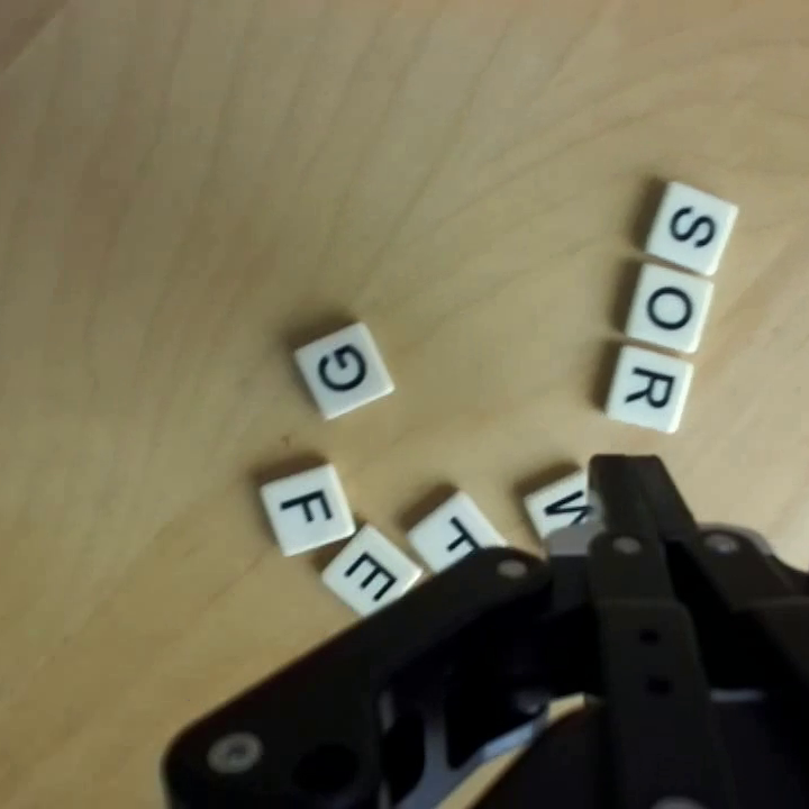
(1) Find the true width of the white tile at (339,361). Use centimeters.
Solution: The width of the white tile at (339,361) is 1.9 cm.
